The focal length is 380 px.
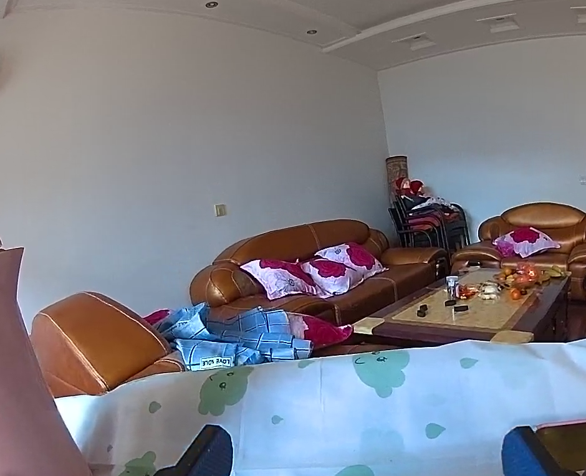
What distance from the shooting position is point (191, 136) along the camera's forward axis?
285.5 centimetres

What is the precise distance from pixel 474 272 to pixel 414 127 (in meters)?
2.704

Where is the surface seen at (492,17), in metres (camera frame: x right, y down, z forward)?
(1.792, -2.374, 3.034)

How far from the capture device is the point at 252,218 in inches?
125.02

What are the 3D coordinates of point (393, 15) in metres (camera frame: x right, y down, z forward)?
(0.870, -2.338, 3.369)

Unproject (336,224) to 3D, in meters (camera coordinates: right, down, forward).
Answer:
(0.402, -0.125, 3.549)

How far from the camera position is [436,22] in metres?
3.302

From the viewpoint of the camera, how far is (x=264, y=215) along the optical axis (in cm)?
326.6

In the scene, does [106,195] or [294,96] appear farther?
[294,96]

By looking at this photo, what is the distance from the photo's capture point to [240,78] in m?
3.214

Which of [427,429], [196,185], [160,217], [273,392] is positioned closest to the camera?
[427,429]

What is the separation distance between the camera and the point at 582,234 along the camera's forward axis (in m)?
2.825

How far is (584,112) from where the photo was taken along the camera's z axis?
3094mm

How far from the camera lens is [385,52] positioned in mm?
4108

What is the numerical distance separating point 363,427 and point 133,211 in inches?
99.40

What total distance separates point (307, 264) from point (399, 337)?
4.586 feet

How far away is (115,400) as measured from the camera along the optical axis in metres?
0.326

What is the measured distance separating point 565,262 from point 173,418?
3217mm

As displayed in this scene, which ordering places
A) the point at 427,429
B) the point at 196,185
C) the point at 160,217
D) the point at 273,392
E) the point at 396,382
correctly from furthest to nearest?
the point at 196,185, the point at 160,217, the point at 273,392, the point at 396,382, the point at 427,429

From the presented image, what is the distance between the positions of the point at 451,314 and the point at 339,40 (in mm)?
3487

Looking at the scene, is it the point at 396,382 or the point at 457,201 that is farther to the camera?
the point at 457,201

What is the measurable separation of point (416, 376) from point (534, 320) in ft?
4.439

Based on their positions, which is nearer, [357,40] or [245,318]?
[245,318]
